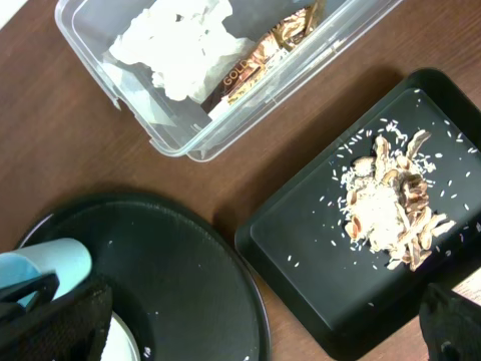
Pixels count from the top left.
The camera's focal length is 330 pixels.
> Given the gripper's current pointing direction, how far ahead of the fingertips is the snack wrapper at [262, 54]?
287 mm
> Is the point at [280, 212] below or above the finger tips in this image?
above
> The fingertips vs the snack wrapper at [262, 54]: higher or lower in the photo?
lower
